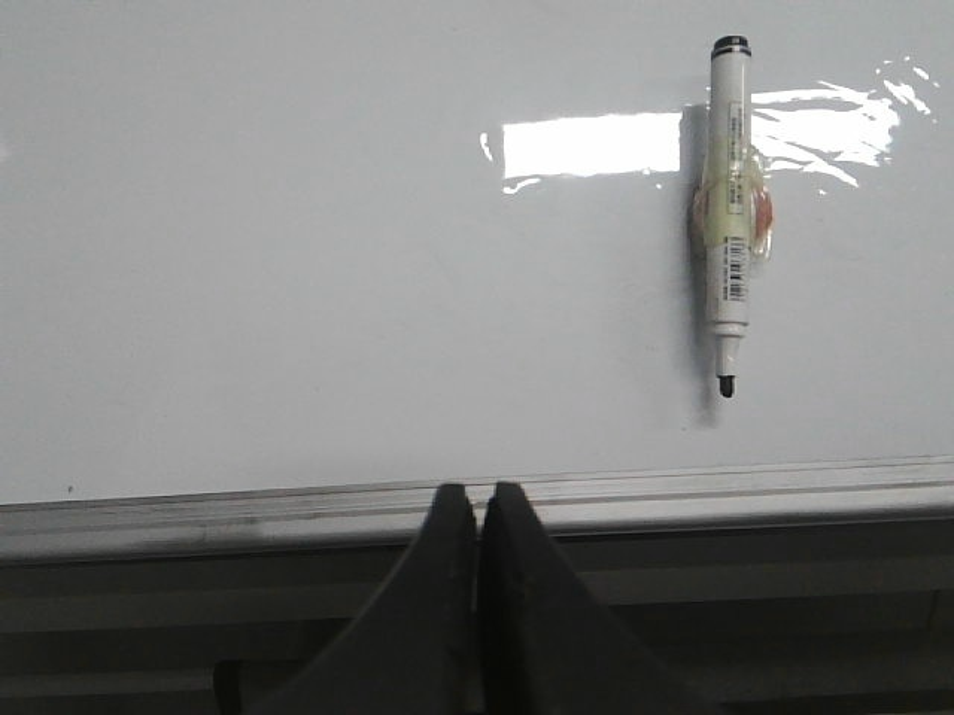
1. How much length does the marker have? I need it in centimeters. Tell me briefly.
Roughly 13.3 cm at its longest.
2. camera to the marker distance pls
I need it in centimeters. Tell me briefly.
The depth is 26.3 cm.
